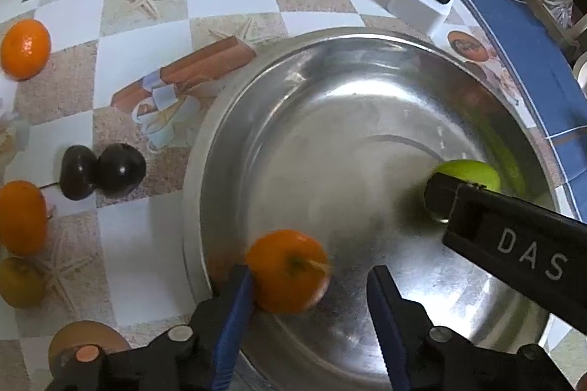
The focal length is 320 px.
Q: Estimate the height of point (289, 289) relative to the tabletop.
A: Approximately 4.8 cm.
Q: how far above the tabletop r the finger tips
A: Approximately 3.0 cm.
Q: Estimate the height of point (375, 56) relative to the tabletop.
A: Approximately 2.2 cm.
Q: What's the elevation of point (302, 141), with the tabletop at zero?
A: Approximately 0.0 cm.
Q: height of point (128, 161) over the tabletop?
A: Approximately 2.2 cm.
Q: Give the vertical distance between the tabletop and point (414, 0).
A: Approximately 2.3 cm.
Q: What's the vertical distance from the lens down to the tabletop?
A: Approximately 16.0 cm.
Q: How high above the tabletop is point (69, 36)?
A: Approximately 0.0 cm.
